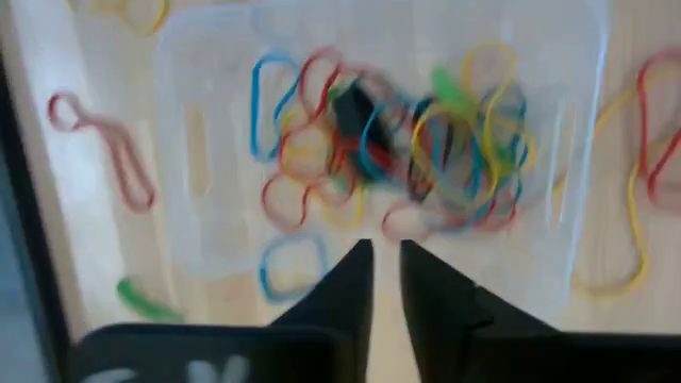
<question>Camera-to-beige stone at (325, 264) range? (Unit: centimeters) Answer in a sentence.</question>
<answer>I can't tell, because I don't see any beige stone.</answer>
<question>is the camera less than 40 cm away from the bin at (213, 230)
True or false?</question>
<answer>true</answer>
